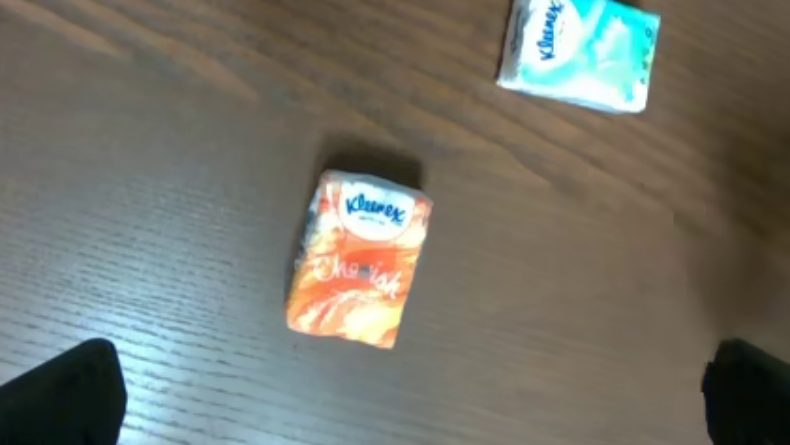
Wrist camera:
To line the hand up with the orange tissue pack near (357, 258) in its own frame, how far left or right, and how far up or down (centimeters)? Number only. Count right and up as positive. [-2.3, -9.2]
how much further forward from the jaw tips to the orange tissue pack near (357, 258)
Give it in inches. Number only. 6.4
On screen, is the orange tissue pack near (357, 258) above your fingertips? yes
